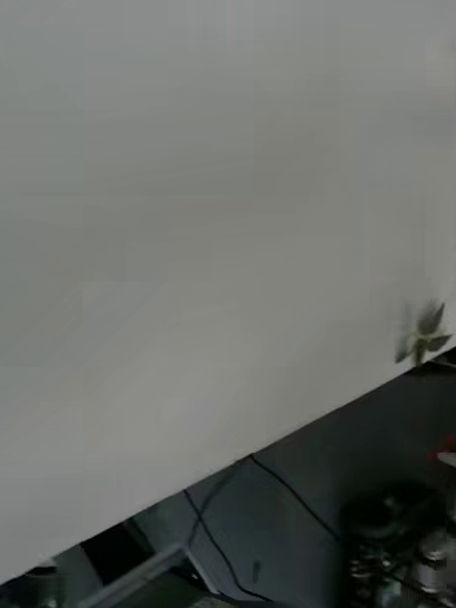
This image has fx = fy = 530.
Prompt: camera-to-spot at 185,410 minus camera-to-spot at 165,139? (Unit: cm)
Response: 8.2 centimeters

Prompt: The spot at 393,480 — depth? (Unit: cm)
Response: 254.3 centimeters

Prompt: Say whether the spot at 143,7 is located less than 80 centimeters from the camera that shot this. Return a boolean.
Response: true

Prompt: How far does the spot at 56,536 lie from the point of view of this shot? (Unit: cm)
Response: 43.1 centimeters

Prompt: Say the depth of the spot at 360,200. (Unit: cm)
Response: 60.9 centimeters

